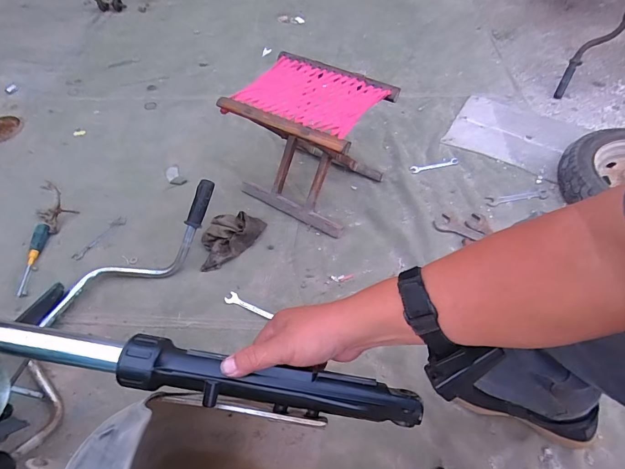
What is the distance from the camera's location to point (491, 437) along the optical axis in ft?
2.050

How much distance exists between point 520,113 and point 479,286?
1095mm

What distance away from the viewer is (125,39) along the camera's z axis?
1640 millimetres

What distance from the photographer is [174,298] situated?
2.730 feet

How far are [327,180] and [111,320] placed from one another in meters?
0.634

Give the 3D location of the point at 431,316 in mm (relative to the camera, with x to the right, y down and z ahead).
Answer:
(101, 69, 305)

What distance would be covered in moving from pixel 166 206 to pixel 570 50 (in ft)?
4.850

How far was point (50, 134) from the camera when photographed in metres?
1.211

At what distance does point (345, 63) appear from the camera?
1509mm

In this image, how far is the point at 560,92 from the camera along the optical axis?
1161 millimetres

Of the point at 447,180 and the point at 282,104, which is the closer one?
the point at 282,104

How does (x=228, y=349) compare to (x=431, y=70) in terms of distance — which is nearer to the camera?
(x=228, y=349)

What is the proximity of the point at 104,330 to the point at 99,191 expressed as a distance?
45.2cm

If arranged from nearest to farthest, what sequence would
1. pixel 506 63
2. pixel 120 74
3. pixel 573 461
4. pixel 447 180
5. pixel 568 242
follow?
pixel 568 242 → pixel 573 461 → pixel 447 180 → pixel 506 63 → pixel 120 74

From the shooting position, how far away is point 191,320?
0.793m

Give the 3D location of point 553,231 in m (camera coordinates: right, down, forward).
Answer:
(0.179, -0.003, 0.267)

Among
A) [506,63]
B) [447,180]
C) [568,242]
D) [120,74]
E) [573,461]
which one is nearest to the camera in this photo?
[568,242]

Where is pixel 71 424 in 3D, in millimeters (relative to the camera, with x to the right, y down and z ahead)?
(-439, 346, 658)

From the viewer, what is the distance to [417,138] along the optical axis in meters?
1.111

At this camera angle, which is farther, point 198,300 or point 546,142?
point 546,142

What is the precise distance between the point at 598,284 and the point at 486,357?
112 millimetres

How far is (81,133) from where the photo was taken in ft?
3.976

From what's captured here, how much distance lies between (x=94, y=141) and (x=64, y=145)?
9.5 centimetres
